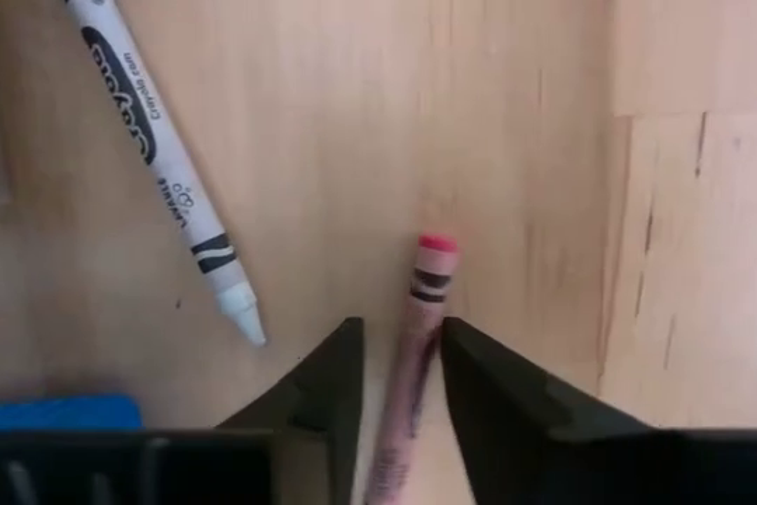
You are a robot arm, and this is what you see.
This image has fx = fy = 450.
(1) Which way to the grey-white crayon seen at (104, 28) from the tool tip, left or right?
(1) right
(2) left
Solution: 2
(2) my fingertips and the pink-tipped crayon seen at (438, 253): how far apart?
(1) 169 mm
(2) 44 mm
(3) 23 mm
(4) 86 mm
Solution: 3
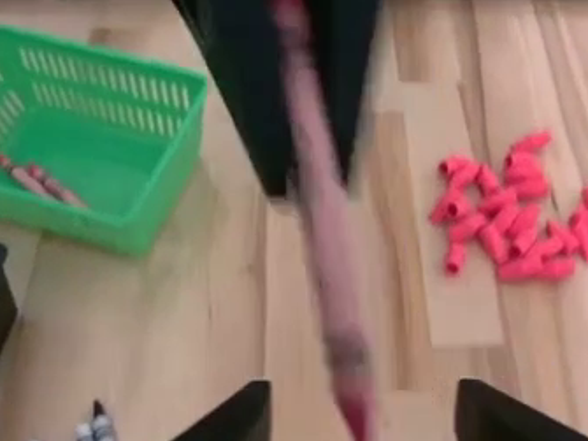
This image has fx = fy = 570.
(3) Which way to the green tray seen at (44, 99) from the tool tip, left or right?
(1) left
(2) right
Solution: 1
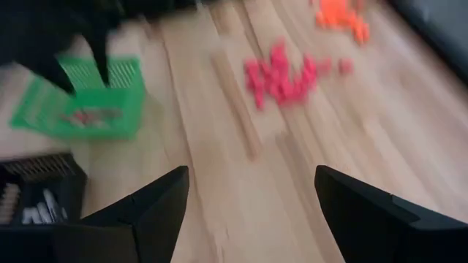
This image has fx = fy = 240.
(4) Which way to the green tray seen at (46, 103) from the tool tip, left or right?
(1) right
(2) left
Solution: 2
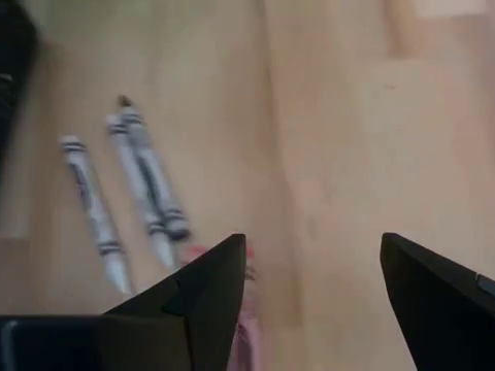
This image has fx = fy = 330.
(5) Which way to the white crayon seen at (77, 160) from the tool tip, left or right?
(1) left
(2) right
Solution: 1
